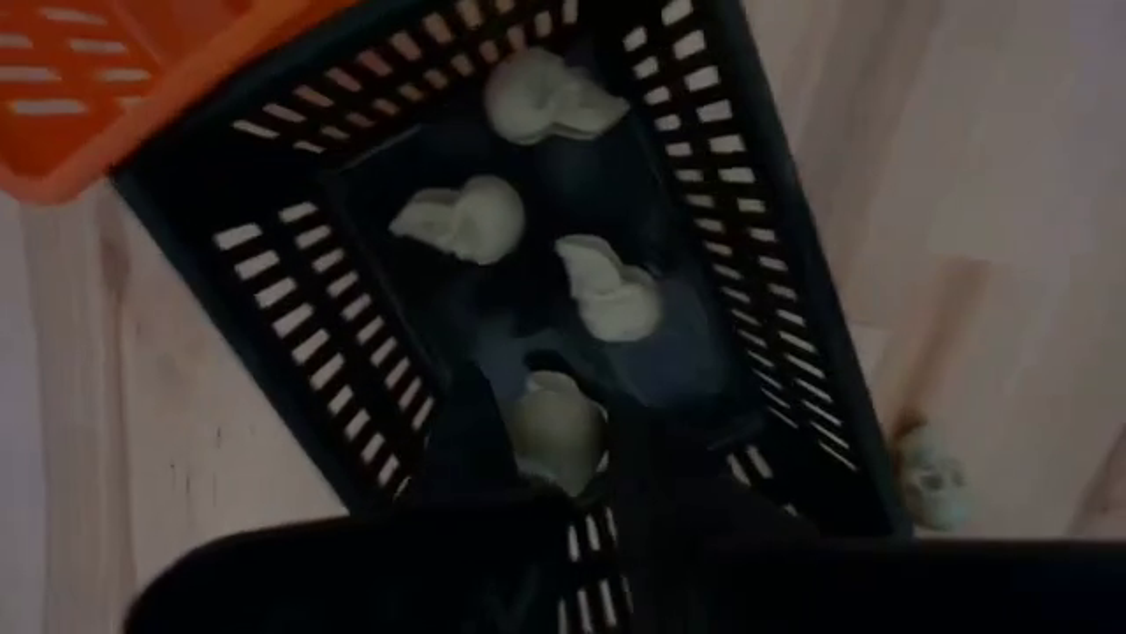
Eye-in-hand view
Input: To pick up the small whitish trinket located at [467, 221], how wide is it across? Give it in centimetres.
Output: The small whitish trinket located at [467, 221]: about 2.8 cm.
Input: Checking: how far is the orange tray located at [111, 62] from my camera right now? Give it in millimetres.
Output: 130 mm from the camera.
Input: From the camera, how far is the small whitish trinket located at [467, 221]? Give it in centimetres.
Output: Estimated at 14.0 cm.
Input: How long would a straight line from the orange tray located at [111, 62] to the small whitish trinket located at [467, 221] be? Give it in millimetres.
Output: My estimate is 88 mm.
